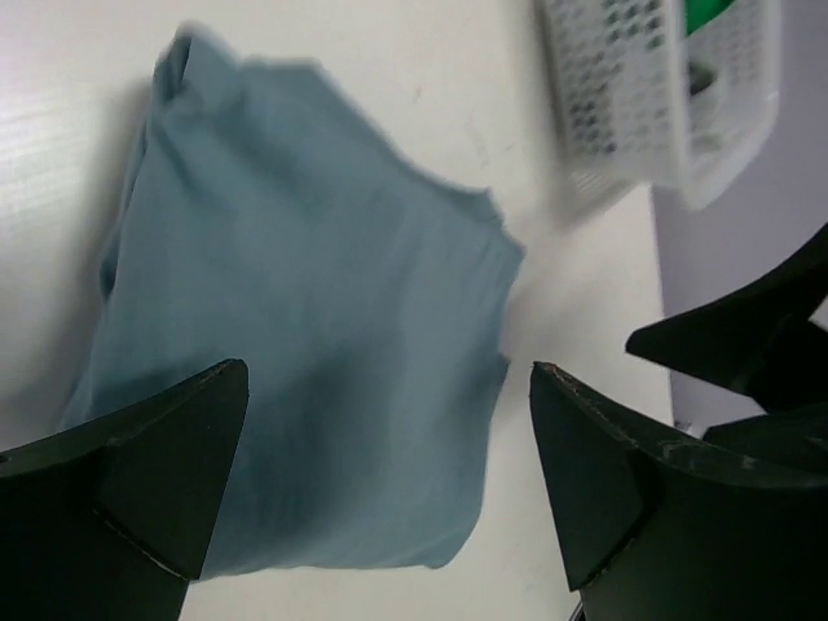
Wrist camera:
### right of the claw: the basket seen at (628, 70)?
Yep

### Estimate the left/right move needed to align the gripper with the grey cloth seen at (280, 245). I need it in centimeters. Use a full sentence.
With respect to the gripper tips, the lateral displacement of the grey cloth seen at (280, 245) is 4.4 cm to the left.

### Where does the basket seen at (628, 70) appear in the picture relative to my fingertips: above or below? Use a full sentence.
In the picture, the basket seen at (628, 70) is above the fingertips.

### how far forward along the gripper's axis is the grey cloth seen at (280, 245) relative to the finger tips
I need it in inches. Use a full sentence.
Only counting the approach direction, the grey cloth seen at (280, 245) is forward of the fingertip plane by 2.6 in.

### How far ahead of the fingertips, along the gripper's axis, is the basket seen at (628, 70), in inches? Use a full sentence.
The along-axis distance from the fingertips to the basket seen at (628, 70) works out to 10.1 in.

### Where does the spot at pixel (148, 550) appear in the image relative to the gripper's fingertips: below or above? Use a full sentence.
The spot at pixel (148, 550) appears below the gripper's fingertips in the image.

